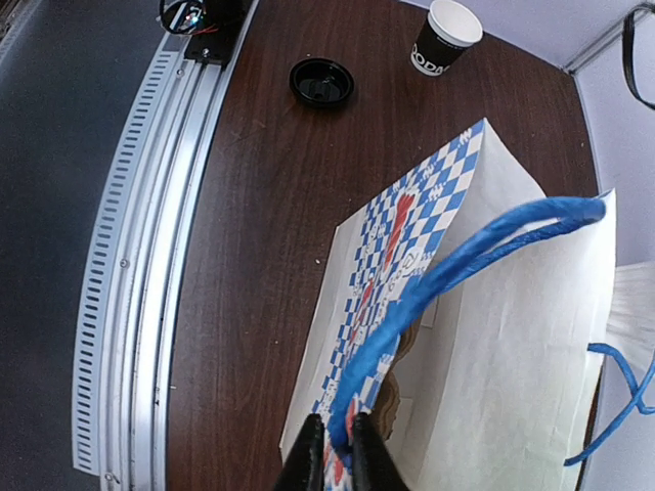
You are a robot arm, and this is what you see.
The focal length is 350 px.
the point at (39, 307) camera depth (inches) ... 12.7
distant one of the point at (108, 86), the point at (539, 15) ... point at (539, 15)
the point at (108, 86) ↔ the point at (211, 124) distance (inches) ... 7.1
